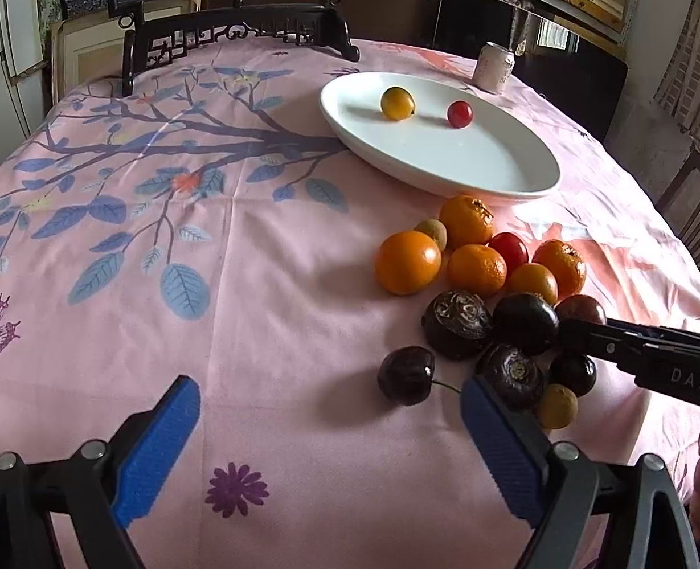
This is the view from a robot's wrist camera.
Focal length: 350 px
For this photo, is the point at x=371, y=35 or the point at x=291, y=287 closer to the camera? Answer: The point at x=291, y=287.
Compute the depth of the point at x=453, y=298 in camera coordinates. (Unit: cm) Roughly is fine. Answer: 19 cm.
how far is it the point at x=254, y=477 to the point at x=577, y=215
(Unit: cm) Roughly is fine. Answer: 37 cm.
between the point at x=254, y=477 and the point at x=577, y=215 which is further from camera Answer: The point at x=577, y=215.
